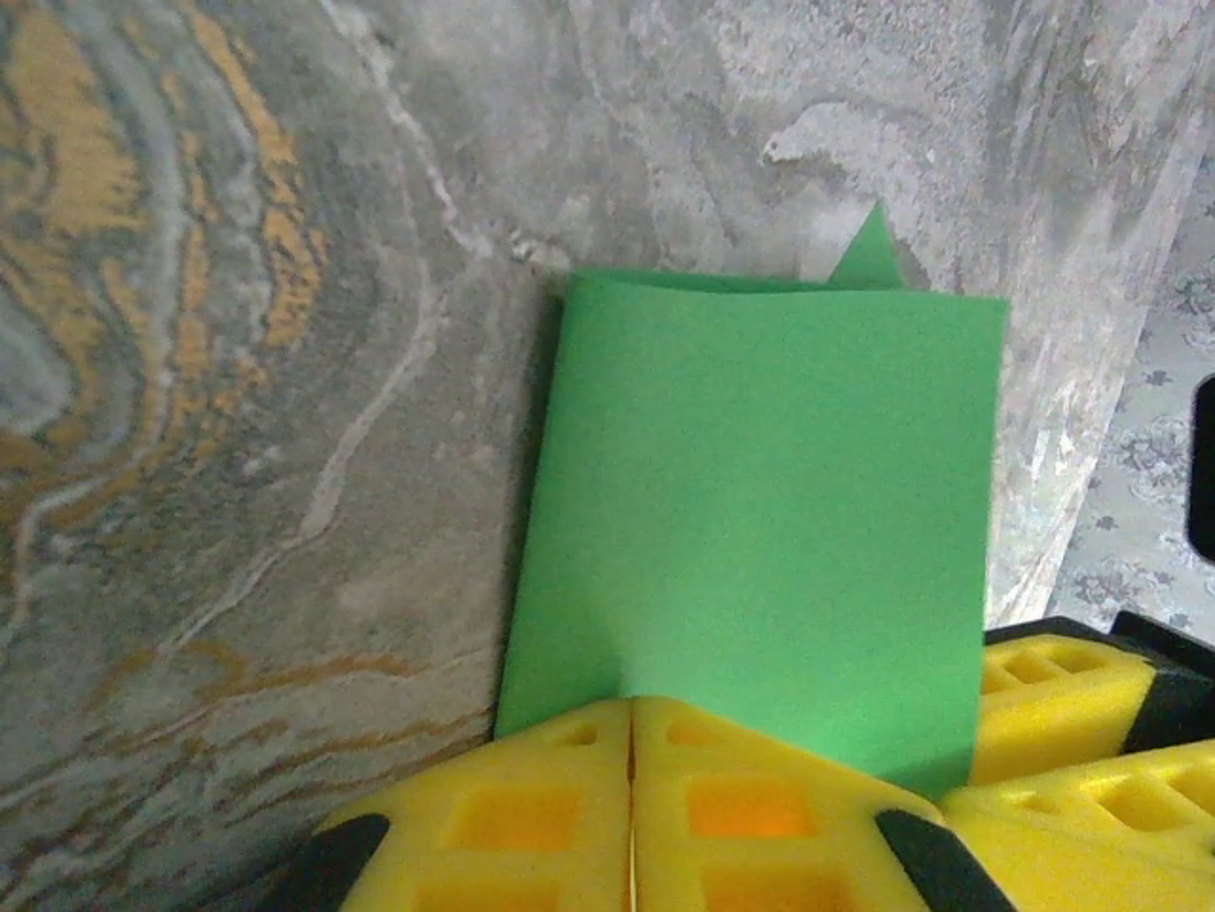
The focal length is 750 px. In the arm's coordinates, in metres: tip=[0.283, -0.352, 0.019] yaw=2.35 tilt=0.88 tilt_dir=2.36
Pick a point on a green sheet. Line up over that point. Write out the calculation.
Green sheet: pixel (756, 550)
Spot straight below the gripper: (602, 722)
Error right in the picture ≈ 0.018 m
Error up in the picture ≈ 0.022 m
Picture right, in the arm's axes = (cos(yaw), sin(yaw)) = (cos(2.35), sin(2.35)) = (-0.703, 0.711)
Picture up, in the arm's axes = (-sin(yaw), cos(yaw)) = (-0.711, -0.703)
Move = error right × picture right + error up × picture up = 0.018 × (-0.703, 0.711) + 0.022 × (-0.711, -0.703) = (-0.028, -0.003) m
Target = tip + move = (0.283, -0.352) + (-0.028, -0.003) = (0.255, -0.355) m
Length of the move = √((-0.028)² + (-0.003)²) = 0.028 m
Lined up already (within 0.02 m)? 0.028 ≥ 0.02, so no
